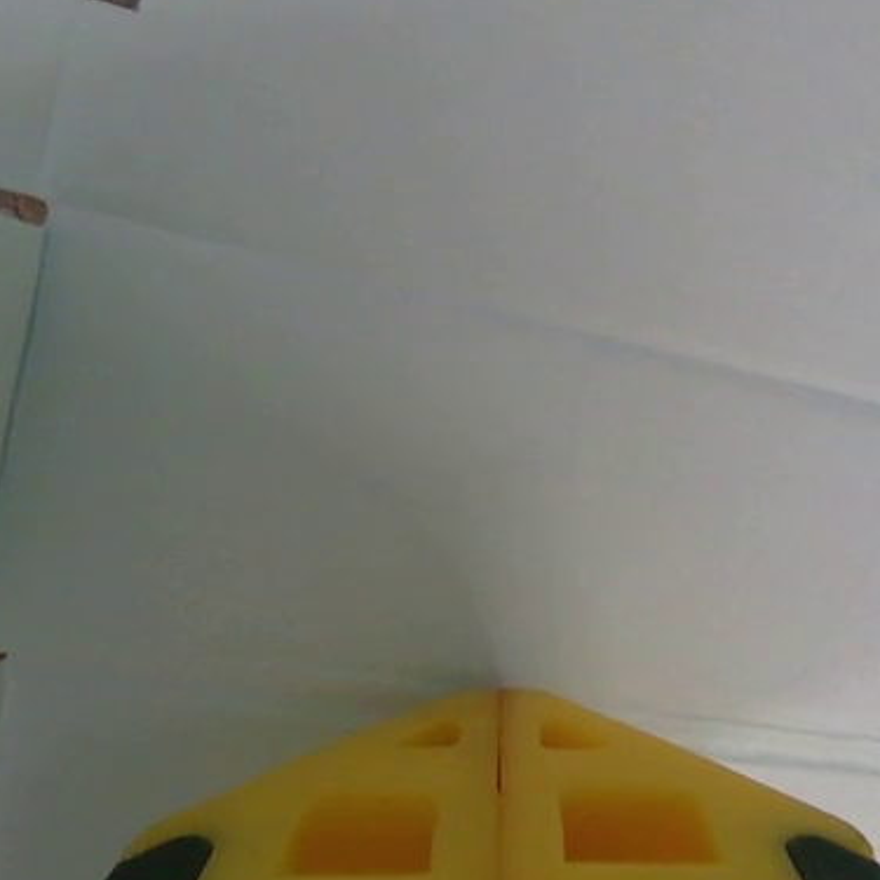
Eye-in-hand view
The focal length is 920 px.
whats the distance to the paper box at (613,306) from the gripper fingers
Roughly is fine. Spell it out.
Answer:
five centimetres
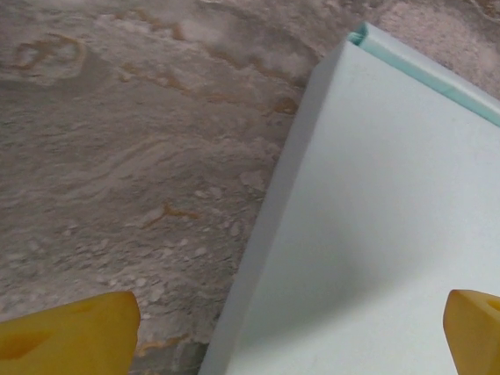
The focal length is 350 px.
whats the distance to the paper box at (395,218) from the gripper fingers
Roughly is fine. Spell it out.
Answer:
five centimetres
